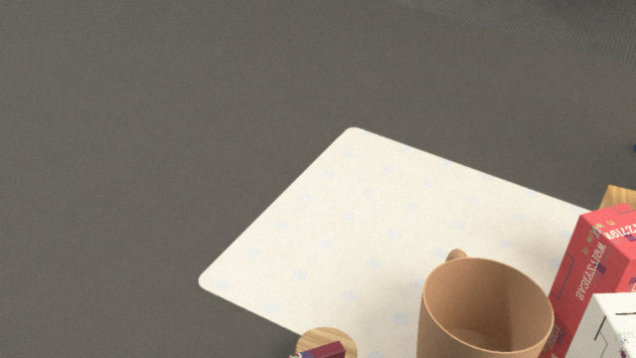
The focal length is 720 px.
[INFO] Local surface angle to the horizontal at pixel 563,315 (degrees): 90 deg
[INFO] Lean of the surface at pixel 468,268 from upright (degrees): 3 deg
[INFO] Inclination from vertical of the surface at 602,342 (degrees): 0 deg
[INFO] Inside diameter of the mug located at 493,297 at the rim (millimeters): 83 millimeters
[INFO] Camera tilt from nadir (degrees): 54 deg
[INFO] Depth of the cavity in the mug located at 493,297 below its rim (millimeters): 65 millimeters
